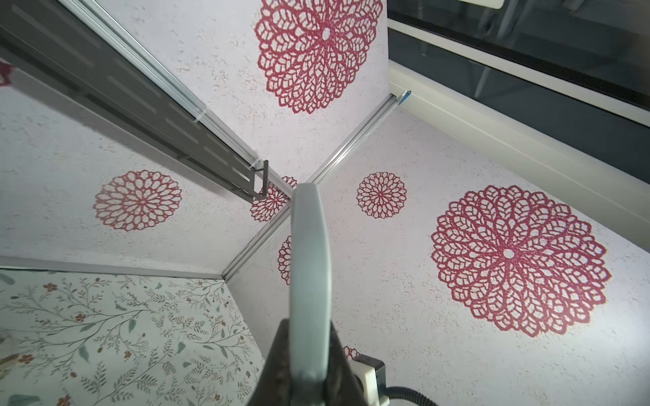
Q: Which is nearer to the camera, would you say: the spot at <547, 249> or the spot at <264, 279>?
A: the spot at <547, 249>
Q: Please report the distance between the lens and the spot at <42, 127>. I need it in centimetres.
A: 34.5 centimeters
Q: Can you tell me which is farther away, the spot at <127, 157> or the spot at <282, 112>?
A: the spot at <282, 112>
